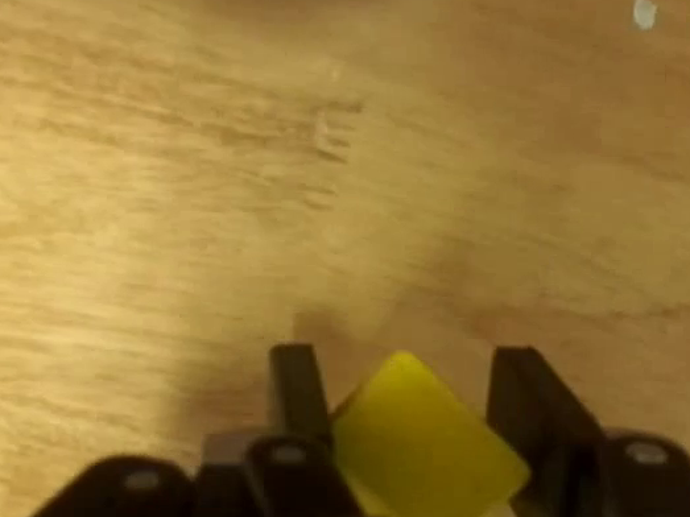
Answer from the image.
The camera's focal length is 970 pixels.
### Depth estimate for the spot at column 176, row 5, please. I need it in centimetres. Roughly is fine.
approximately 20 cm

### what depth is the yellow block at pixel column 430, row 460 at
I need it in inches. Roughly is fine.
approximately 6 in

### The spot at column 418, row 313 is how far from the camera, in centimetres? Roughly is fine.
approximately 20 cm

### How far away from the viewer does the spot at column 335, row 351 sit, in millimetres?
approximately 204 mm

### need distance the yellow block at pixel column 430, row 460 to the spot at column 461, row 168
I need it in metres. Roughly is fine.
approximately 0.07 m

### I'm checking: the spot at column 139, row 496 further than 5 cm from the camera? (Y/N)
Y

